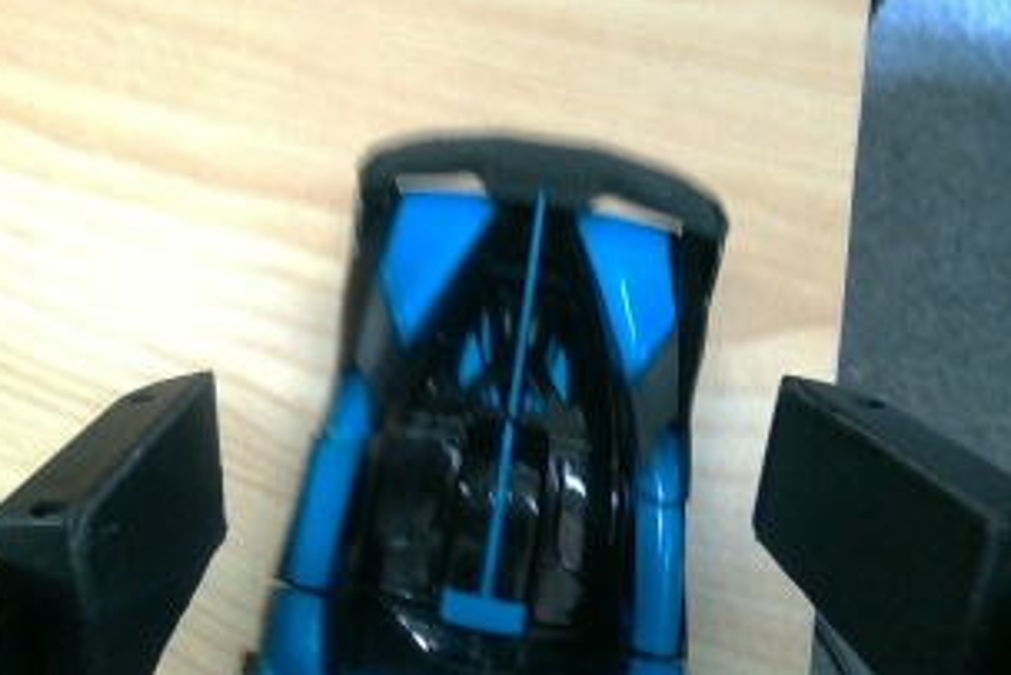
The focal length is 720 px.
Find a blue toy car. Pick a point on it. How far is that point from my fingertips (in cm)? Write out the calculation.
Where the fingertips would meet: at (474, 440), depth ≈ 11.2 cm
Blue toy car: at (470, 660), depth ≈ 10.3 cm
Ahead = object depth - fingertip depth = 10.3 - 11.2 = -0.9 cm
Right of the fingertips ≈ -0.1 cm
Down from the fingertips ≈ 3.1 cm
Straight-line distance = sqrt(ahead^2 + right^2 + down^2) = sqrt((-0.9)^2 + (-0.1)^2 + 3.1^2) = 3.2 cm
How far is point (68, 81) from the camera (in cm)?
18.9
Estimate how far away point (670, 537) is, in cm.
11.4
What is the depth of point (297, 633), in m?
0.105
